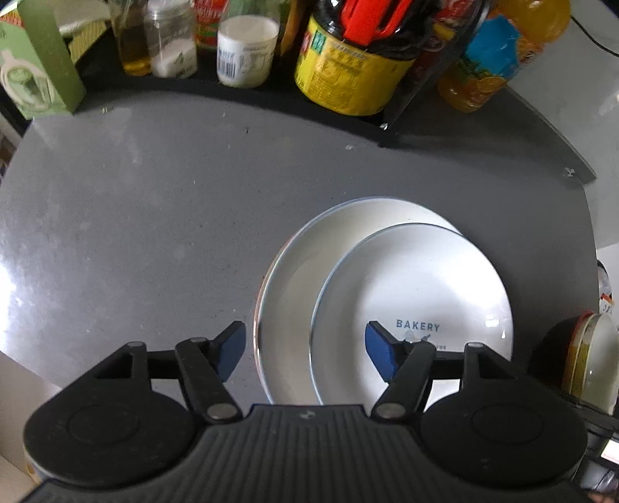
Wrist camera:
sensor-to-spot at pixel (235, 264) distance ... 21.6 centimetres
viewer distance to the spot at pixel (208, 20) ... 18.9 centimetres
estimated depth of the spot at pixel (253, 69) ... 21.6 centimetres
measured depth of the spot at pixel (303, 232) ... 19.0 centimetres
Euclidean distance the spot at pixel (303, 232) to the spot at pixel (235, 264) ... 6.1 centimetres
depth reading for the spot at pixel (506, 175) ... 32.5 centimetres
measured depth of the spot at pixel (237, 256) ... 21.7 centimetres
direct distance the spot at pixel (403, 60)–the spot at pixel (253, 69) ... 12.9 centimetres
